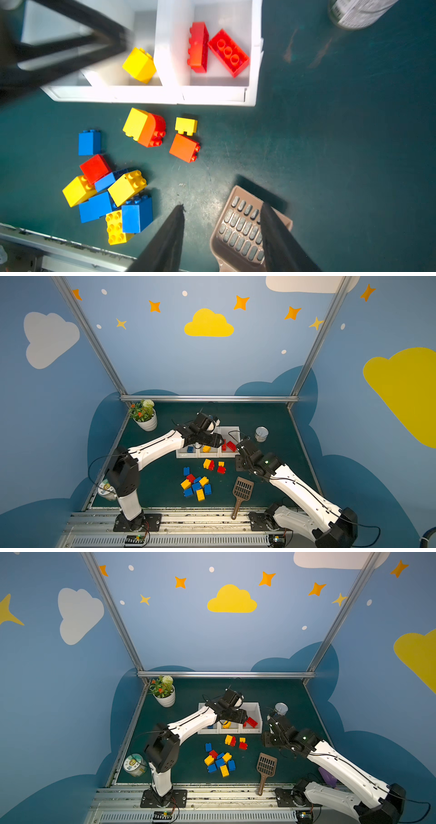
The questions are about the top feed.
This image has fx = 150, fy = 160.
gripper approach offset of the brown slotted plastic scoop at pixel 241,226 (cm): 8.3
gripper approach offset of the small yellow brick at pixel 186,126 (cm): 16.1
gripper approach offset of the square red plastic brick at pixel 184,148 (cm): 14.6
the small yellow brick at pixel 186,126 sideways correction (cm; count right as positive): -4.9
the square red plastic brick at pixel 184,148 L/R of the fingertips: left
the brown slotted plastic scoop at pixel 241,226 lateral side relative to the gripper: right
